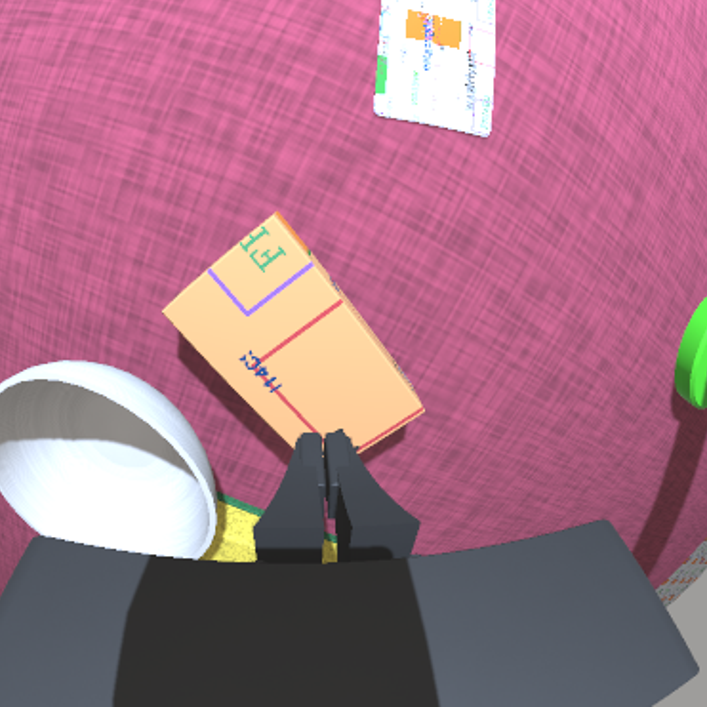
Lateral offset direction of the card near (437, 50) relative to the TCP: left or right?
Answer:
Right
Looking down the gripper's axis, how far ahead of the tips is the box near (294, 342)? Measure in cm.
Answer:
About 3.5 cm
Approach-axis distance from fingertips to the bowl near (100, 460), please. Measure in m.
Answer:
About 0.057 m
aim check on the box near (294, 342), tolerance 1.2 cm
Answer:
No
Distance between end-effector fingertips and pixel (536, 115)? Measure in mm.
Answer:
About 176 mm
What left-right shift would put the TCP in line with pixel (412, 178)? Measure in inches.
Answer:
Right: 1.6 in
